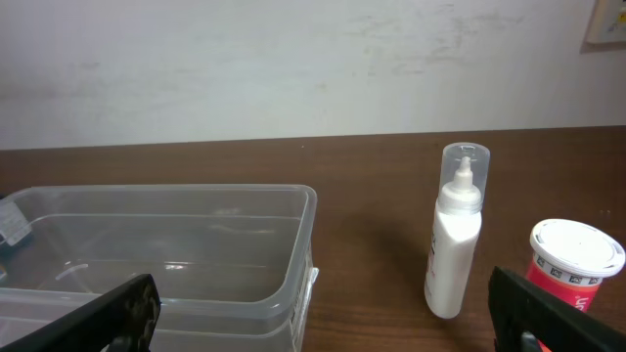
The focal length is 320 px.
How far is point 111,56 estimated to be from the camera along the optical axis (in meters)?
0.604

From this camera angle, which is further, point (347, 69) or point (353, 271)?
point (347, 69)

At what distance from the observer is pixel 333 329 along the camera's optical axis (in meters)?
0.267

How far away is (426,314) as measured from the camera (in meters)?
0.271

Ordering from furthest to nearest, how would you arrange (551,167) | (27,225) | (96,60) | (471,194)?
(96,60) > (551,167) > (27,225) > (471,194)

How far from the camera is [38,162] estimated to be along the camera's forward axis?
2.157 ft

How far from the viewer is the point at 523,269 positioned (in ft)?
0.996

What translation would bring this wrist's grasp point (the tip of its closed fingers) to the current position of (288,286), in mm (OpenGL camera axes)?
(-13, -32, -95)

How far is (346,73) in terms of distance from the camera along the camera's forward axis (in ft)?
1.871

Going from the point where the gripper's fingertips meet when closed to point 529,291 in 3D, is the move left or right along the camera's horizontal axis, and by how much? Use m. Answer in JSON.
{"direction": "right", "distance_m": 0.051}

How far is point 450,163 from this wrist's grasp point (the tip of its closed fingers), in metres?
0.171

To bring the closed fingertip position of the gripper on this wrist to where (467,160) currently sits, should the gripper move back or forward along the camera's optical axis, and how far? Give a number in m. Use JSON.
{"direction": "forward", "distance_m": 0.123}

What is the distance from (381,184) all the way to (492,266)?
0.607 feet

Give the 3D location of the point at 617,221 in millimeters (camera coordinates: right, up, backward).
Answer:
(341, -52, -349)

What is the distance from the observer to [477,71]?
54.2cm

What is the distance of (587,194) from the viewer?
39.6 centimetres

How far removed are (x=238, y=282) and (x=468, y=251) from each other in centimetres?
21.6

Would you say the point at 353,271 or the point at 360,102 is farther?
the point at 360,102

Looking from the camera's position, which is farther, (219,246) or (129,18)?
(129,18)

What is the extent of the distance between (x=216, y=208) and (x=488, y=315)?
0.836 ft

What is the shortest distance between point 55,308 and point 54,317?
13 mm

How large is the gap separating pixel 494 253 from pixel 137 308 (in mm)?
341

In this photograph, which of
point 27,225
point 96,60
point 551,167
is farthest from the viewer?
point 96,60

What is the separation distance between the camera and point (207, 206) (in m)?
0.302

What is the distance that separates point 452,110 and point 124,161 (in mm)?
633

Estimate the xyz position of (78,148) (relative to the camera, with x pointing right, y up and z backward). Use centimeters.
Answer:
(-52.5, 6.0, -71.3)

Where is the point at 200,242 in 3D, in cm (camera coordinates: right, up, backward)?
(-11.3, -6.9, -32.6)
